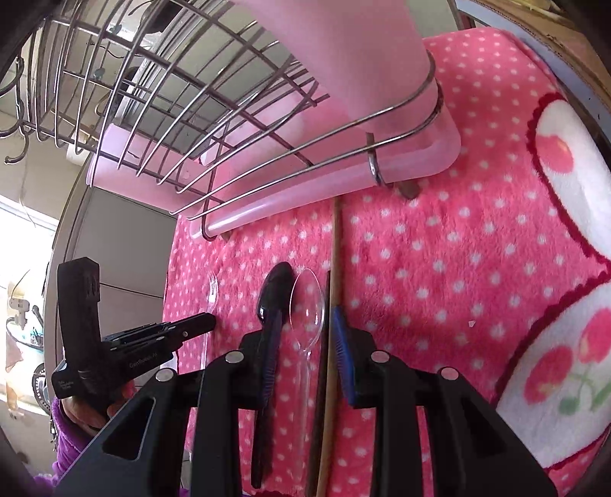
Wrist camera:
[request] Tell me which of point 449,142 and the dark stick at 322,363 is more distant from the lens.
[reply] the dark stick at 322,363
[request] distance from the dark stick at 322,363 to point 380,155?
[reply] 13.1 centimetres
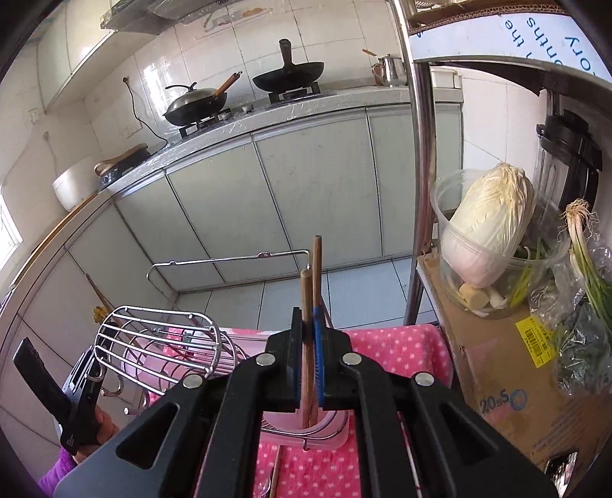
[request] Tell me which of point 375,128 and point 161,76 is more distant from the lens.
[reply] point 161,76
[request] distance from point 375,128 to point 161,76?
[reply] 129.9 centimetres
